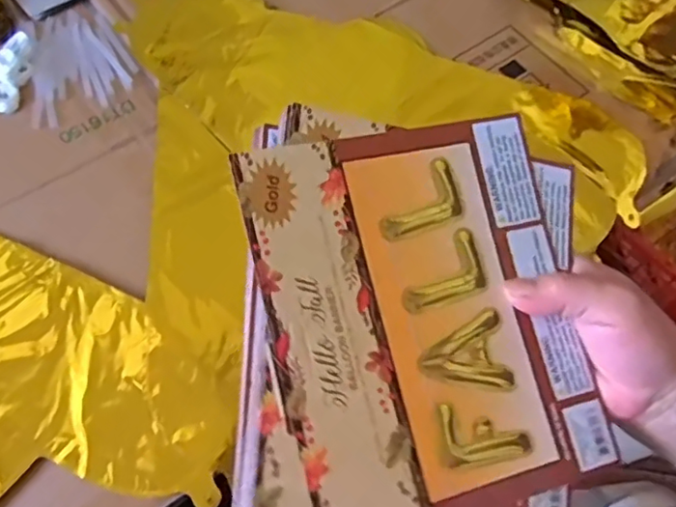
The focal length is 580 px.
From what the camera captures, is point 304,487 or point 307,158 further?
point 307,158

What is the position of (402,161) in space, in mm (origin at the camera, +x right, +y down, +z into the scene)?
(32, -46, 305)

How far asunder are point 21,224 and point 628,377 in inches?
15.60

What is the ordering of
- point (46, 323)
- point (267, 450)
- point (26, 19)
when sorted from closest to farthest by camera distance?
point (267, 450) → point (46, 323) → point (26, 19)

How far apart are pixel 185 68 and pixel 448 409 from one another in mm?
351

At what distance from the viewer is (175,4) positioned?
1.688 feet

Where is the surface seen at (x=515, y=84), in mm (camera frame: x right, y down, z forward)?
(140, -135, 491)

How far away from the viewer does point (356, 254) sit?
28.6cm

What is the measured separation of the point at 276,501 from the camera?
248mm

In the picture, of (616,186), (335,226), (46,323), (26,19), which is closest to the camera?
(335,226)

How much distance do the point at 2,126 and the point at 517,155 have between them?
38.5 centimetres

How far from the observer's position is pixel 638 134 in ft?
1.582

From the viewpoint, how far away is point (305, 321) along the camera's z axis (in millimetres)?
269

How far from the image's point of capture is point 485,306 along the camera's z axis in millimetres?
305

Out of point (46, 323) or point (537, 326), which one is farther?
point (46, 323)

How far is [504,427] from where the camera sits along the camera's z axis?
29.2 centimetres

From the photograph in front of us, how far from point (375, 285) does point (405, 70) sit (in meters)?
0.262

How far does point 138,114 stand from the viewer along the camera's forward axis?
1.505ft

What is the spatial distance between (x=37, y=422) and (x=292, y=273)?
0.642ft

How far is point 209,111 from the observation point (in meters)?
0.457

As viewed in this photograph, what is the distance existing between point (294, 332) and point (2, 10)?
0.445 meters

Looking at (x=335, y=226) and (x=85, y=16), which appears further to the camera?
(x=85, y=16)

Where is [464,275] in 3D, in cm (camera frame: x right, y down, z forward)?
(6.3, 1.2, 30.5)
